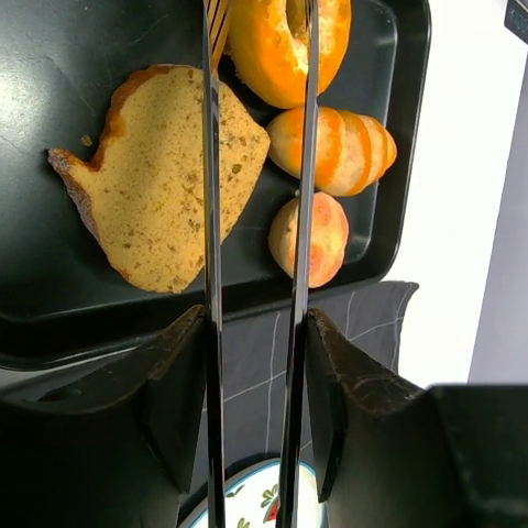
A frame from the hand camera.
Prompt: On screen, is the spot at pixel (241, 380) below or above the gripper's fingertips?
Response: below

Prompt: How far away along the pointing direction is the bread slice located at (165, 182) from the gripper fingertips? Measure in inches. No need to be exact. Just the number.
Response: 3

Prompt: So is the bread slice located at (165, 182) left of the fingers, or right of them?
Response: left

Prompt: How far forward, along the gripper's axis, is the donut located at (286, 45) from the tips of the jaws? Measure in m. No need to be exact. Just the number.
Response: 0.16

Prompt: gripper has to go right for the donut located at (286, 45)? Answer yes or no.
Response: yes

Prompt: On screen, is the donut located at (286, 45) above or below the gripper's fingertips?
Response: above

